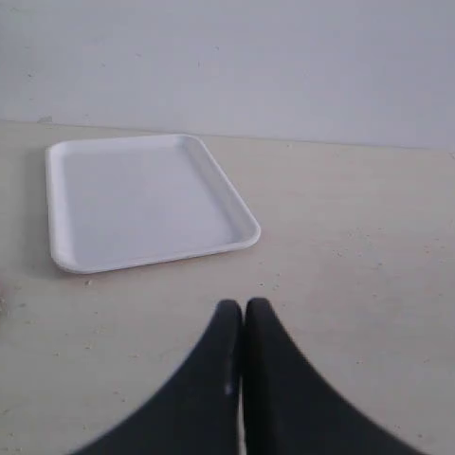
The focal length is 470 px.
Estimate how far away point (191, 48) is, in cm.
61.1
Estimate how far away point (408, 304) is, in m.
0.412
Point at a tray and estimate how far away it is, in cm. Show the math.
Pixel: (139, 201)
Endpoints: (48, 209), (240, 196)
Size in pixels = sqrt((240 - 48)**2 + (209 - 196)**2) = 192 px
Physical size ~ 19.9 cm
Depth = focal length * physical size / size in pixels = 470 * 19.9 / 192 = 48.7 cm
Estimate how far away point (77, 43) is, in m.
0.601
